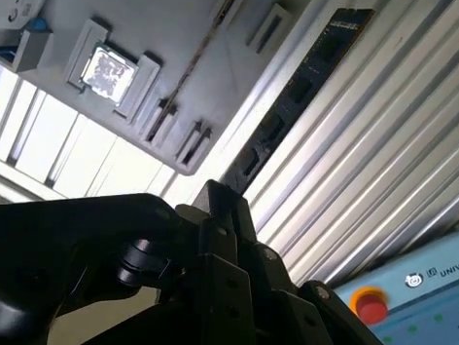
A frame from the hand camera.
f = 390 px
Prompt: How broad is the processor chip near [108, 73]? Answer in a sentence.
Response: Side to side, the width of the processor chip near [108, 73] is about 0.037 m.

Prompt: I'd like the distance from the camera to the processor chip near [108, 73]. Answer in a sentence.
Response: The camera depth at the processor chip near [108, 73] is 0.308 m.

